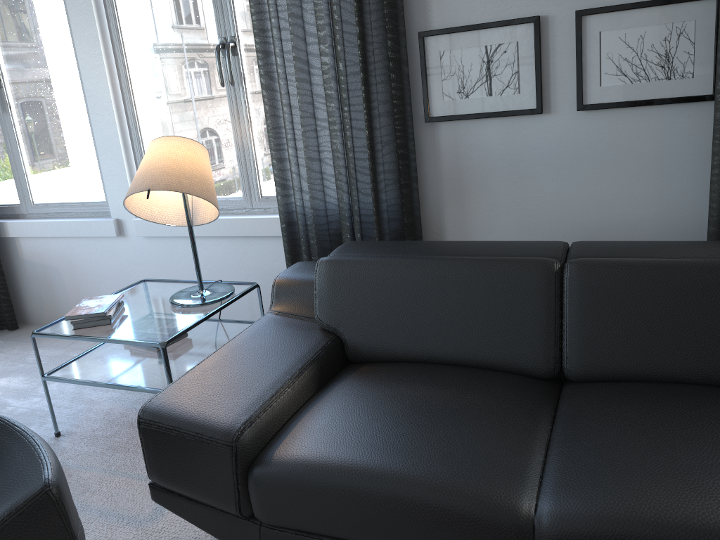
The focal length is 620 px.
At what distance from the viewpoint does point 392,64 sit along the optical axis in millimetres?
2267

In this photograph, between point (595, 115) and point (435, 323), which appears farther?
point (595, 115)

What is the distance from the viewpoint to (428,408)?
1.49 m

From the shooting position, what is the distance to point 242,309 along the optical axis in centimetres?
294

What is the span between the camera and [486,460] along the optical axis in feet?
4.23

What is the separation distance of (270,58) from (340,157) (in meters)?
0.48

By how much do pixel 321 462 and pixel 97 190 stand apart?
2325mm

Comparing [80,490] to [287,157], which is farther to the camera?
[287,157]

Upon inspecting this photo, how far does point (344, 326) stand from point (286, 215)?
0.83m

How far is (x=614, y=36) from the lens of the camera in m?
2.03

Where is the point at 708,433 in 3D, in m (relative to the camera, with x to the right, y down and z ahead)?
(0.72, 0.39, 1.28)

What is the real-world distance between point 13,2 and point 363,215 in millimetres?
2091

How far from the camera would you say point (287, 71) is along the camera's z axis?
7.91 feet

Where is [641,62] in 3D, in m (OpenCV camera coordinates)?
(0.91, -0.59, 2.02)

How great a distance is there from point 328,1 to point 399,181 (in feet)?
2.34

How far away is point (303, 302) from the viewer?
2020 millimetres

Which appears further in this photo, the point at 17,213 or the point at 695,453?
the point at 17,213

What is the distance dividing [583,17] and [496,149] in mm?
516

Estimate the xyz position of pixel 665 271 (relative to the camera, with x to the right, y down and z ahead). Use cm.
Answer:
(76, 7, 154)

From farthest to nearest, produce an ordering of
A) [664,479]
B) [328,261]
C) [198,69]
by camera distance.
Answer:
[198,69] → [328,261] → [664,479]

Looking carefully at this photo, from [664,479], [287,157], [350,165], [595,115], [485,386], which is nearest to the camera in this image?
[664,479]

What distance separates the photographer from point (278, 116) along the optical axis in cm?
248

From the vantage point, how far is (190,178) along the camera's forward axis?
6.79 ft
